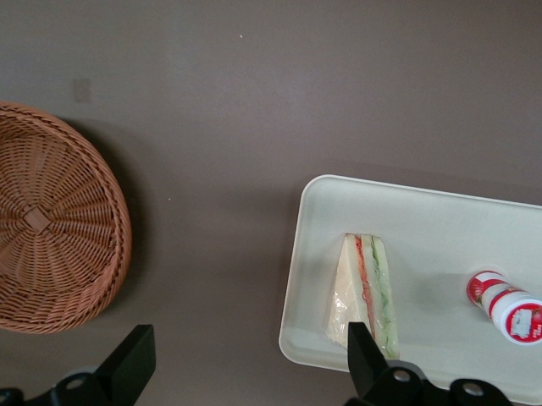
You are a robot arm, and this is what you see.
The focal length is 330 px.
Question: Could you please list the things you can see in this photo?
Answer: I can see a wicker basket, a white tray, a sandwich, a small red and white container, and black gripper parts.

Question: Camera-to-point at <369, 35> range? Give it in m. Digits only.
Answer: 0.377

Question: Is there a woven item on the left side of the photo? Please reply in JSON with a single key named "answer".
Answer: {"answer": "yes"}

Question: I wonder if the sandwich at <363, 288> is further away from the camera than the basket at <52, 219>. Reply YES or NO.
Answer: NO.

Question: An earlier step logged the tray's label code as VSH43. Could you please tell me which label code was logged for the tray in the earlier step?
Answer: The label code logged for the tray was VSH43.

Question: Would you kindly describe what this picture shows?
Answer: The picture looks down on a grey-brown surface where a woven basket sits on the left and a pale tray on the right holds two items, with dark gripper parts along the bottom edge.

